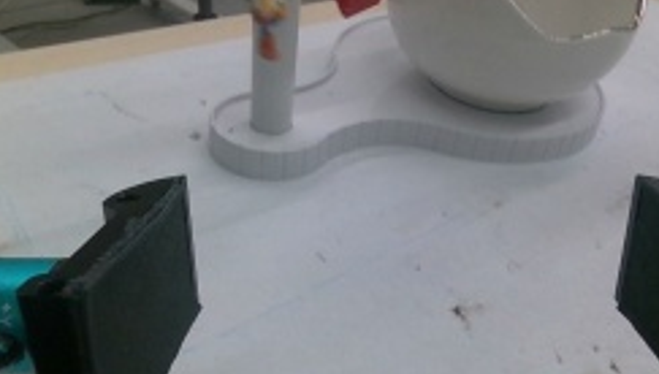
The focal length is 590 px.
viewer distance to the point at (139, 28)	192 centimetres.
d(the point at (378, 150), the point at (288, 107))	5 centimetres.
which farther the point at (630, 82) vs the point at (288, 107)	The point at (630, 82).
